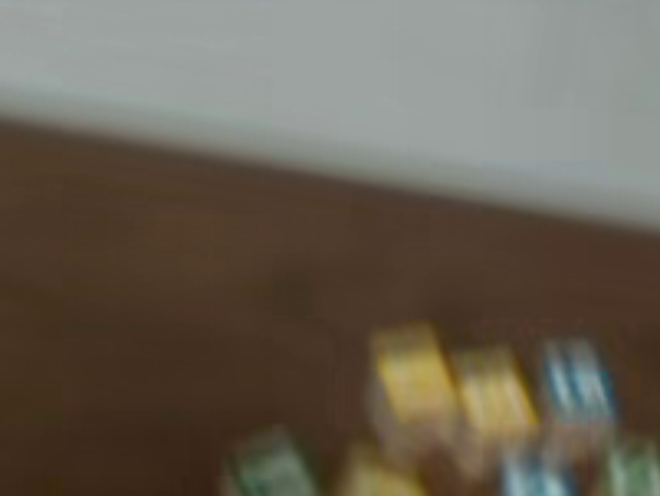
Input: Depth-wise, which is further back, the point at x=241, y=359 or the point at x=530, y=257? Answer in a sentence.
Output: The point at x=530, y=257 is deeper.
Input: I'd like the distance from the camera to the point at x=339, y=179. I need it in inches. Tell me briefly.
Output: 24.5 inches, roughly.
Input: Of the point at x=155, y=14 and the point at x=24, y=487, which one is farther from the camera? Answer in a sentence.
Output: The point at x=155, y=14 lies farther out.
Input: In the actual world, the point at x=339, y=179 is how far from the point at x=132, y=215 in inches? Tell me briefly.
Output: Roughly 4.6 inches.
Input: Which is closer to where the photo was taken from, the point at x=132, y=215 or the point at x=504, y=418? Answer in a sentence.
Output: The point at x=504, y=418 is closer.
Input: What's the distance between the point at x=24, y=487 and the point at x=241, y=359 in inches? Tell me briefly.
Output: Approximately 4.3 inches.
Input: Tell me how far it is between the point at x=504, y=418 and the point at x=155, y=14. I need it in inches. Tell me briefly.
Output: Around 11.0 inches, point to point.
